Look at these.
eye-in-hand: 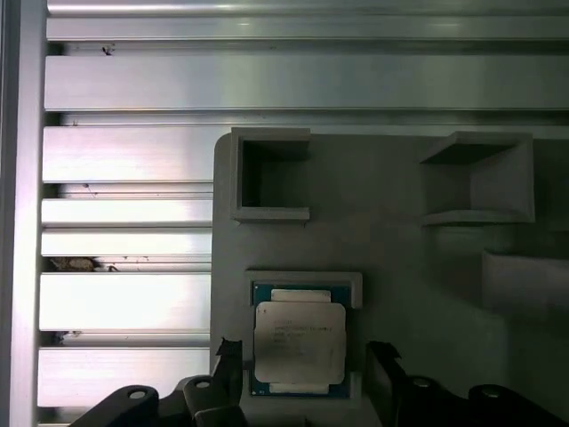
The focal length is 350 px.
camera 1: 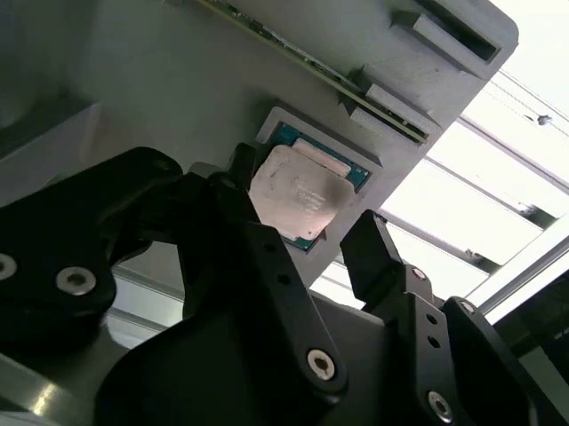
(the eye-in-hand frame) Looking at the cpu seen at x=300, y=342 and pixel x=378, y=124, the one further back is pixel x=378, y=124.
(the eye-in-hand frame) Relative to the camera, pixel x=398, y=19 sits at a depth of 19.4 cm.
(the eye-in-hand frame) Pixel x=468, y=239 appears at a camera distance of 18.2 cm.
